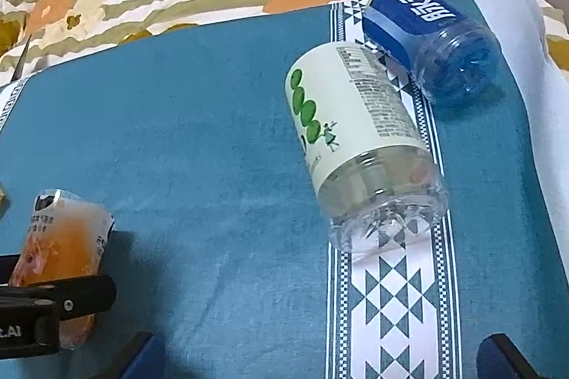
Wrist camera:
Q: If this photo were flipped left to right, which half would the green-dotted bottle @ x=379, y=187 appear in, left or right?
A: Left.
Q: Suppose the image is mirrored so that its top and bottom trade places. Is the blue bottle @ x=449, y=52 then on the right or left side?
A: Right.
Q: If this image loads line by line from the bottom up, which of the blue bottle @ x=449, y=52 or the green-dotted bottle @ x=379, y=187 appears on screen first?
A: The green-dotted bottle.
